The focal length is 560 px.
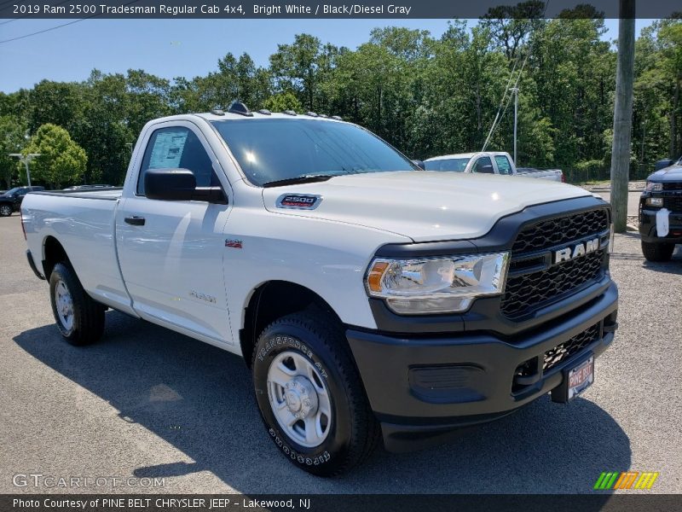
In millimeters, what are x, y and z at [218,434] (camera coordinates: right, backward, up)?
(-774, -3539, -1130)

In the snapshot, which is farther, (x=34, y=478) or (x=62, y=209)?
(x=62, y=209)

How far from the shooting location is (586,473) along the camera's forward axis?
2.95 m

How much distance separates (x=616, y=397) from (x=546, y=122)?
4845 centimetres

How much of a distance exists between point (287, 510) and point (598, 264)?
7.25 ft

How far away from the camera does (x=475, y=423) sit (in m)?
2.50

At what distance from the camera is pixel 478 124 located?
47344 millimetres

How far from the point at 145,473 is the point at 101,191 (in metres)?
4.29

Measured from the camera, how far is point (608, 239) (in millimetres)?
3348

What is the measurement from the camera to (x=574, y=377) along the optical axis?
281cm

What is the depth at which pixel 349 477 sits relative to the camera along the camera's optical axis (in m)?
2.97

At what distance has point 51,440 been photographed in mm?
3557

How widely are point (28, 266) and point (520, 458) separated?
33.7 feet

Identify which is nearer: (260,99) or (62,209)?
(62,209)

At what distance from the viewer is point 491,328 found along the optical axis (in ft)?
7.97

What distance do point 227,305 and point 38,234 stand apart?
11.1 feet

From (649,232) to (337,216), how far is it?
6.62 metres

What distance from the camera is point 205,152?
12.3 ft

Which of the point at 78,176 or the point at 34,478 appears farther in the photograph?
the point at 78,176

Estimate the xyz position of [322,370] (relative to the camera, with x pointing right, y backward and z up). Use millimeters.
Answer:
(-89, -2721, -558)

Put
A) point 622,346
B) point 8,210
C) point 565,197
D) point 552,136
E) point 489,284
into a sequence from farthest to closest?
point 552,136, point 8,210, point 622,346, point 565,197, point 489,284

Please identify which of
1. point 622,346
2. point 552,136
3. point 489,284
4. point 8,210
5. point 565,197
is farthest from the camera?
point 552,136

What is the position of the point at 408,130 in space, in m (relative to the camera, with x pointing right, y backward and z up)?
(6.29, -51.91, 11.59)
